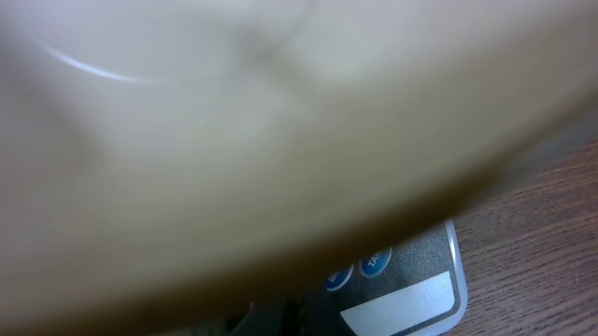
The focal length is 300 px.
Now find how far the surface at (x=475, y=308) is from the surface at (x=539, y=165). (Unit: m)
0.076 m
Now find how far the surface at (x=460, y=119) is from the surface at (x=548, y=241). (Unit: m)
0.070 m
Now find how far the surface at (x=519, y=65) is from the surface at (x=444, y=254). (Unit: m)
0.112 m
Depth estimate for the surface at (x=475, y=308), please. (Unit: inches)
5.1 in
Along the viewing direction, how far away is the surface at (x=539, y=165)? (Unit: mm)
145 mm
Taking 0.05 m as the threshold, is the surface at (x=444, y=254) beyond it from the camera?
yes
